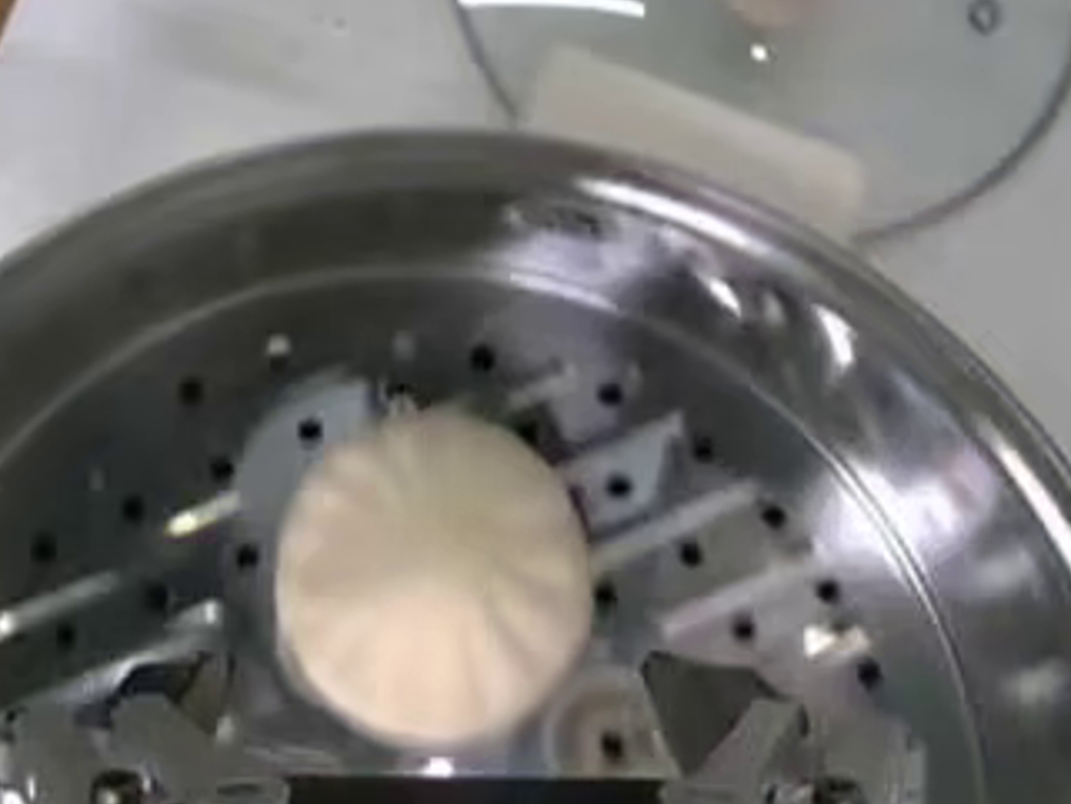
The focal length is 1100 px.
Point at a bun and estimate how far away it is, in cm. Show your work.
Pixel: (428, 575)
Edge pixels: (372, 734), (496, 425)
Span in pixels = √((496 − 372)² + (734 − 425)²) = 333 px
True span ≈ 7.6 cm
Distance from the camera = focal length × true span ÷ span in pixels = 1100 × 7.6 ÷ 333 = 25.1 cm
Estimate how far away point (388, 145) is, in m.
0.230
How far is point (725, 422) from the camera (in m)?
0.284
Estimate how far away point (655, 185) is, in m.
0.233
